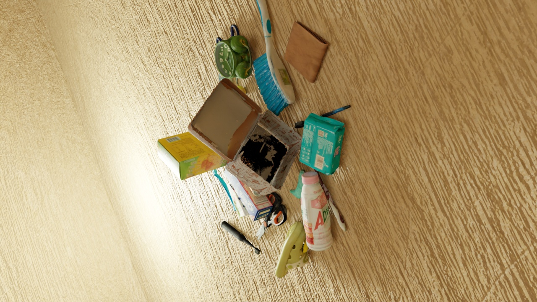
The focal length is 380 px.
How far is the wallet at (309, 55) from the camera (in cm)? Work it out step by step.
Opposite edges: (296, 21), (313, 82)
Actual span across the line of sight: about 14.7 cm
Apparent span = sqrt((313 - 296)^2 + (82 - 21)^2) = 63 px
Depth = focal length * actual span / apparent span = 380 * 14.7 / 63 = 88.7 cm
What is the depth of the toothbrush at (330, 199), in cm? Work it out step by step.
Opposite edges: (318, 175), (346, 230)
Actual span across the line of sight: about 15.1 cm
Apparent span = sqrt((346 - 318)^2 + (230 - 175)^2) = 62 px
Depth = focal length * actual span / apparent span = 380 * 15.1 / 62 = 92.5 cm
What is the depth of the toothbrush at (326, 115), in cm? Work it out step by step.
Opposite edges: (294, 125), (350, 106)
Actual span across the line of sight: about 14.0 cm
Apparent span = sqrt((350 - 294)^2 + (125 - 106)^2) = 59 px
Depth = focal length * actual span / apparent span = 380 * 14.0 / 59 = 90.2 cm
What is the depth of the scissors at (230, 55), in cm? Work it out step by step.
Opposite edges: (231, 24), (239, 78)
Actual span across the line of sight: about 15.9 cm
Apparent span = sqrt((239 - 231)^2 + (78 - 24)^2) = 55 px
Depth = focal length * actual span / apparent span = 380 * 15.9 / 55 = 109.9 cm
